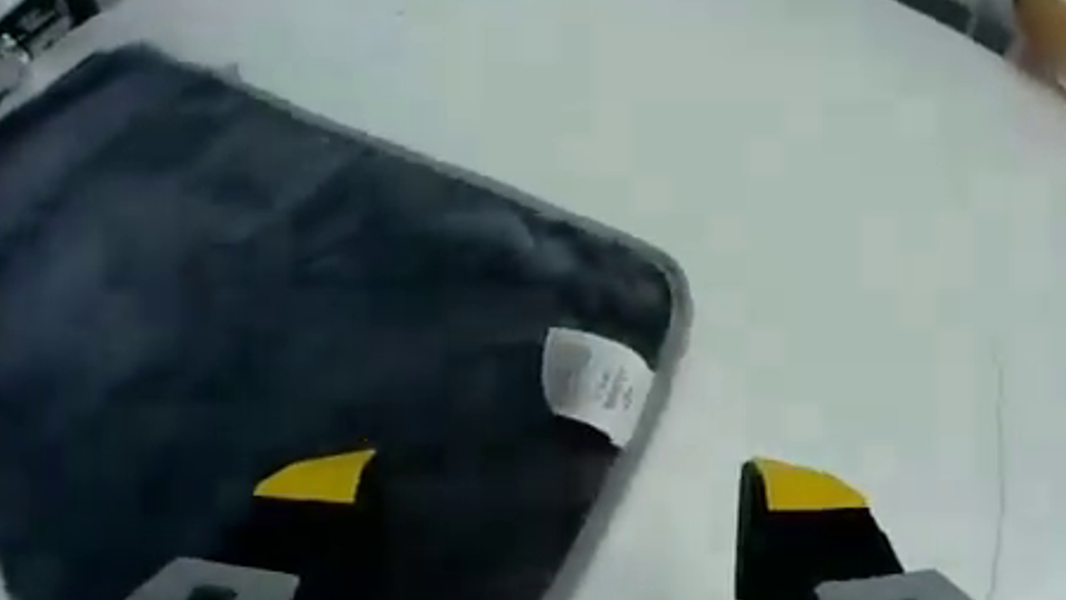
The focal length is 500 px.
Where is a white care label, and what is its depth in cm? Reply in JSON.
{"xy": [598, 378], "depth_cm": 15.9}
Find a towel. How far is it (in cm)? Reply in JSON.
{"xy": [235, 330], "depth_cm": 17.8}
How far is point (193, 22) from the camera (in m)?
0.43
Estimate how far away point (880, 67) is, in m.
0.41
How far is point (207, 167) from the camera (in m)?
0.25
